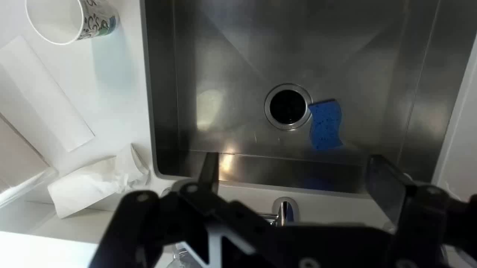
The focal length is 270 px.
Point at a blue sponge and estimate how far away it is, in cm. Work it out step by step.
Position in the image: (325, 127)
Endpoints: (324, 100), (326, 150)
Size in pixels = sqrt((326 - 324)^2 + (150 - 100)^2) = 50 px
Real size ≈ 12.9 cm
Distance = focal length * real size / size in pixels = 270 * 12.9 / 50 = 69.7 cm
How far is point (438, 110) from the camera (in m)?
0.569
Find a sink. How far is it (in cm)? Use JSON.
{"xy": [238, 67], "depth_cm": 65.1}
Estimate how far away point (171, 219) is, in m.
0.111
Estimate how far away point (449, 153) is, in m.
0.536
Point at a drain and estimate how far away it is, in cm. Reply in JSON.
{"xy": [288, 106], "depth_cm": 66.9}
